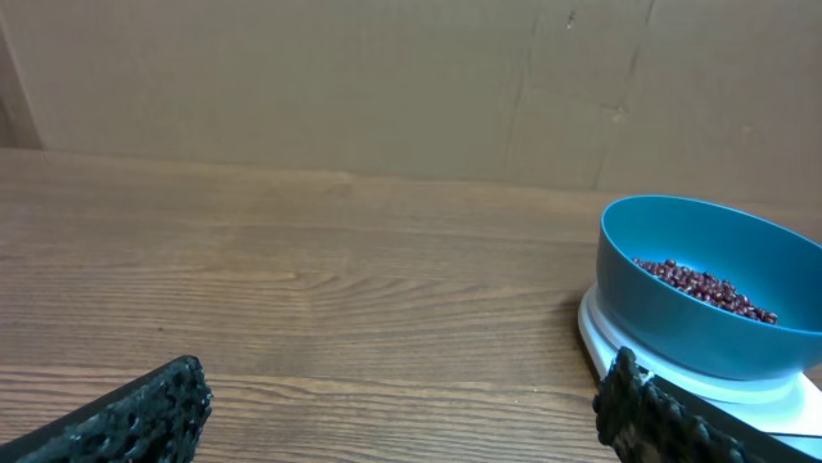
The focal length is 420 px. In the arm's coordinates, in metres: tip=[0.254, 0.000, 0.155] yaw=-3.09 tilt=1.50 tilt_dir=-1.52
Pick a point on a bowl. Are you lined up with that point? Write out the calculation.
Bowl: at (707, 290)
Spot straight below the gripper: below the picture
Error right in the picture: about 0.239 m
Error up in the picture: about 0.190 m
Picture right, in the arm's axes = (cos(yaw), sin(yaw)) = (cos(-3.09), sin(-3.09)) = (-0.999, -0.052)
Picture up, in the arm's axes = (-sin(yaw), cos(yaw)) = (0.052, -0.999)
Move = error right * picture right + error up * picture up = 0.239 * (-0.999, -0.052) + 0.190 * (0.052, -0.999) = (-0.229, -0.202) m
Target = tip + move = (0.254, 0.000) + (-0.229, -0.202) = (0.025, -0.202) m
Distance to move = sqrt((-0.229)^2 + (-0.202)^2) = 0.305 m
Lined up (within 0.02 m)? 0.305 >= 0.02, so no
